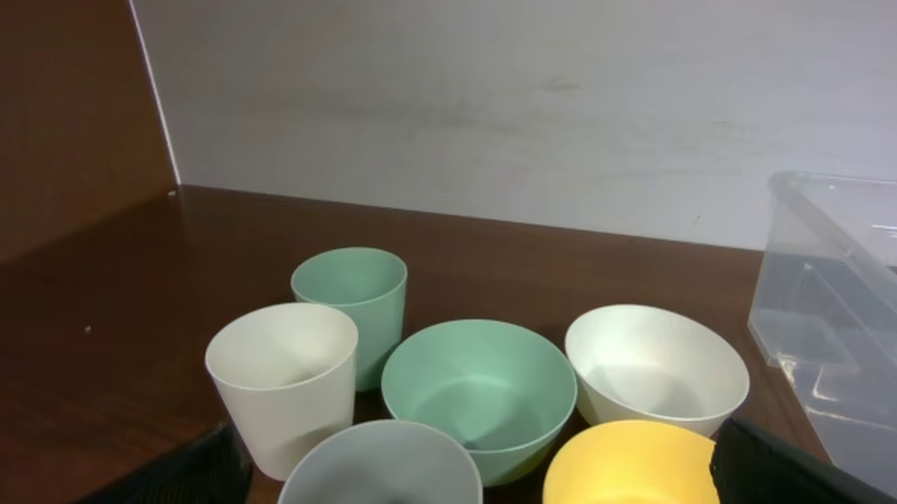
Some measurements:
Query: Please say distance from gripper finger tip until the green cup near (351, 279).
Result: About 11.6 inches.
Query: what in-plane offset gets the end effector aligned with the grey cup near (381, 486) in the wrist cam view
Result: 1.9 inches left and 4.6 inches down, then it's aligned.
Query: Approach-axis distance from fingertips to the grey cup near (381, 486), please.
Result: Approximately 3.5 inches.
